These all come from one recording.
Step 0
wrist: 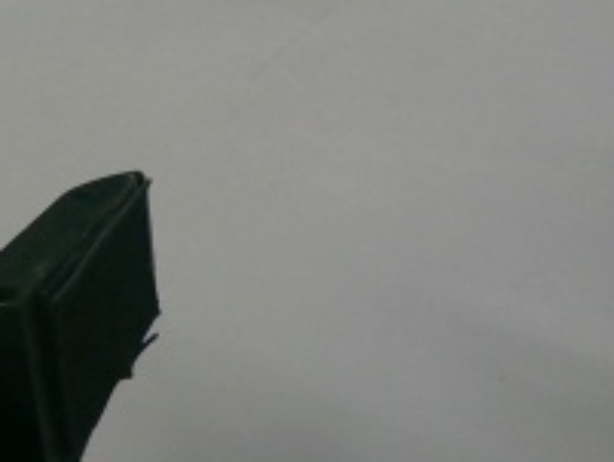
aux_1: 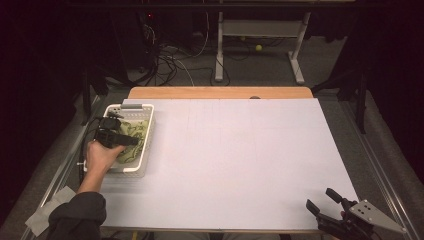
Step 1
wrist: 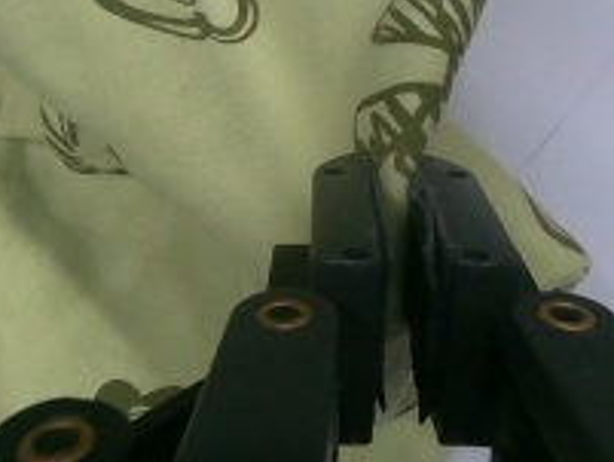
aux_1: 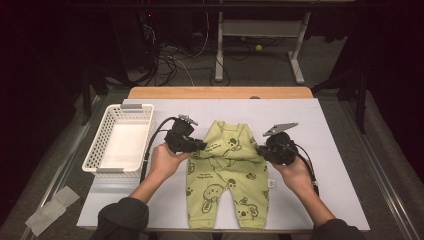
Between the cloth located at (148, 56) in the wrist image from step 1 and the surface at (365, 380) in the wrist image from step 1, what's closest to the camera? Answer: Between the cloth located at (148, 56) in the wrist image from step 1 and the surface at (365, 380) in the wrist image from step 1, the one more in the foreground is the surface at (365, 380) in the wrist image from step 1.
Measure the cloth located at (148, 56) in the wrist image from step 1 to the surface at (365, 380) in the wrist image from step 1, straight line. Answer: As the crow flies, the cloth located at (148, 56) in the wrist image from step 1 to the surface at (365, 380) in the wrist image from step 1 is 68 mm.
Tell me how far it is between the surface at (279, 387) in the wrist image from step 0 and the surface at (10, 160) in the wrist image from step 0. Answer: The vector from the surface at (279, 387) in the wrist image from step 0 to the surface at (10, 160) in the wrist image from step 0 has a length of 161 mm.
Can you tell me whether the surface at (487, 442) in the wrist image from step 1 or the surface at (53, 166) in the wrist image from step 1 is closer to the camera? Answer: When the surface at (487, 442) in the wrist image from step 1 and the surface at (53, 166) in the wrist image from step 1 are compared by distance to the camera, the closer is the surface at (487, 442) in the wrist image from step 1.
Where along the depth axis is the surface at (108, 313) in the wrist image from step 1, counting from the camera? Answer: Looking through the camera, the surface at (108, 313) in the wrist image from step 1 is about 167 mm away.
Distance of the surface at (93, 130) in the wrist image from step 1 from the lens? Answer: The picture puts the surface at (93, 130) in the wrist image from step 1 at a depth of 120 mm.
